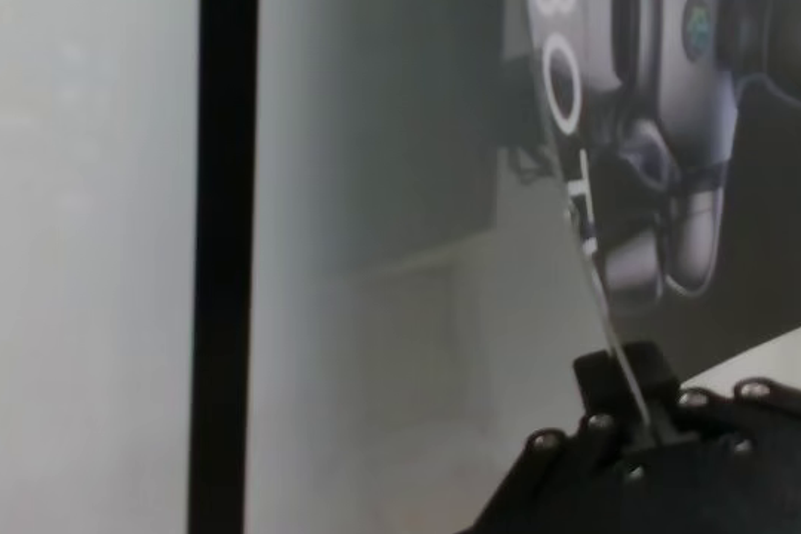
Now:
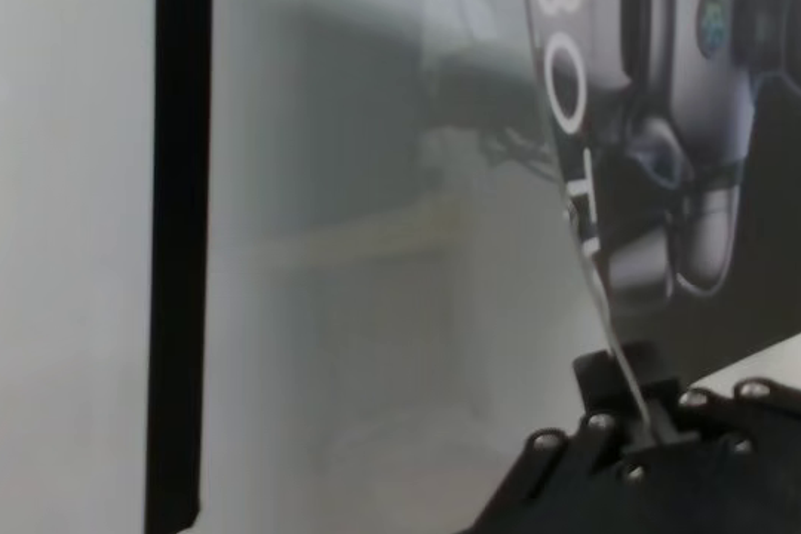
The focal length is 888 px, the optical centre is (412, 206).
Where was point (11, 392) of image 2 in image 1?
[44, 488]
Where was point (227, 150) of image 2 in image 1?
[273, 203]
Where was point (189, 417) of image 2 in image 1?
[235, 500]
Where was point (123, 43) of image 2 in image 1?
[164, 91]
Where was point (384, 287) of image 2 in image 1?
[435, 341]
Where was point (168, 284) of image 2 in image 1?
[212, 354]
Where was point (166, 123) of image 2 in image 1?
[210, 177]
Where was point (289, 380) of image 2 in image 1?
[339, 450]
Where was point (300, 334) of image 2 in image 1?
[350, 399]
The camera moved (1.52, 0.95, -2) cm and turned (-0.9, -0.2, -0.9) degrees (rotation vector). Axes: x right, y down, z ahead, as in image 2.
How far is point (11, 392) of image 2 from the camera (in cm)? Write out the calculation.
Same point in image 1: (44, 488)
Lens distortion: small
With the camera's turn undone = (44, 488) rotated by (0.9, 0.2, 0.9) degrees = (45, 467)
Shift in y = 467 - 392 = 75 px
Pixels from centre = 467 - 206 = 261 px
Depth = (focal length * move down - pixels from centre * move ahead) / shift = (888 * 0.95 - 261 * (-2)) / 75 = (843.6 - (-522)) / 75 = 1365.6 / 75 = 18.2 cm
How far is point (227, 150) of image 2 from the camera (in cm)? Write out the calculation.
Same point in image 1: (273, 203)
Lens distortion: small
With the camera's turn undone = (273, 203) rotated by (0.9, 0.2, 0.9) degrees = (276, 187)
Shift in x = 276 - 227 = 49 px
Pixels from centre = 276 - 412 = -136 px
Depth = (focal length * move right - pixels from centre * move ahead) / shift = (888 * 1.52 - (-136) * (-2)) / 49 = (1349.76 - 272) / 49 = 1077.76 / 49 = 22.0 cm
